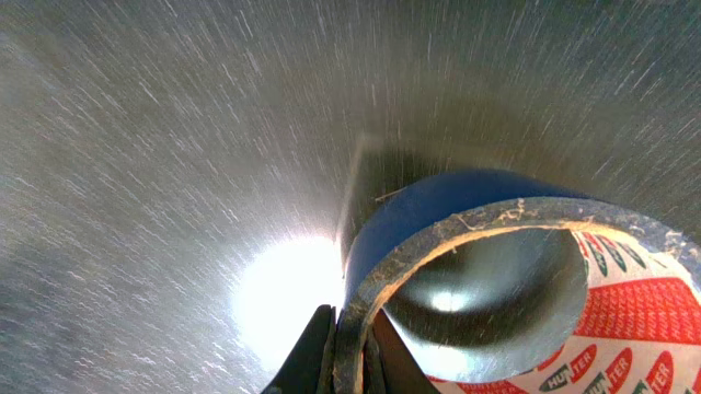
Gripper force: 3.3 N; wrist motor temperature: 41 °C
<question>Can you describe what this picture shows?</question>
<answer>Dark gripper tips are at the rim of a blue ring, which looks like a roll of tape with a red and white patterned inside, on a shiny, scratched metal surface.</answer>
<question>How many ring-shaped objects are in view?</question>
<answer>Just one</answer>
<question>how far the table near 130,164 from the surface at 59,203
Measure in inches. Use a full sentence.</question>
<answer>The surface at 59,203 lies at a distance from the table near 130,164 of about 1.7 inches.</answer>
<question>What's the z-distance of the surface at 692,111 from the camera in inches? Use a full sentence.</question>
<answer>Measured from the camera, the surface at 692,111 is 4.9 inches away.</answer>
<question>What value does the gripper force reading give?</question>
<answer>3.3 N</answer>
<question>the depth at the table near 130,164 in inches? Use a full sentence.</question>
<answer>The table near 130,164 is at a depth of 6.3 inches.</answer>
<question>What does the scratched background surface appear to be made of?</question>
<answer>It appears to be made of metal.</answer>
